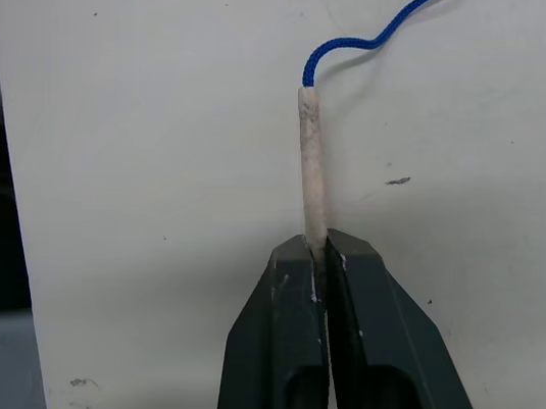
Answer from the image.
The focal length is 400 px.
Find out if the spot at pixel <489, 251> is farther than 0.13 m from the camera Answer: Nope
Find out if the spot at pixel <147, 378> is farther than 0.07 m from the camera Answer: Yep
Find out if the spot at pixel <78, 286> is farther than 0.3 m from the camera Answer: Nope
